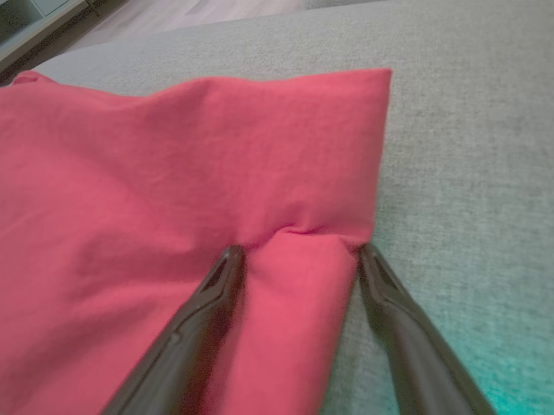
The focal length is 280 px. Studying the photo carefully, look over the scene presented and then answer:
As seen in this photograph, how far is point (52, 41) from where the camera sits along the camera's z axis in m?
1.867

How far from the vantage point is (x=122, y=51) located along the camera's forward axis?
13.25 inches

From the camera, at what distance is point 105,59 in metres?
0.338

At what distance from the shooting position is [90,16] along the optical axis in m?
2.000

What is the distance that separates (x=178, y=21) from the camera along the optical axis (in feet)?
4.983
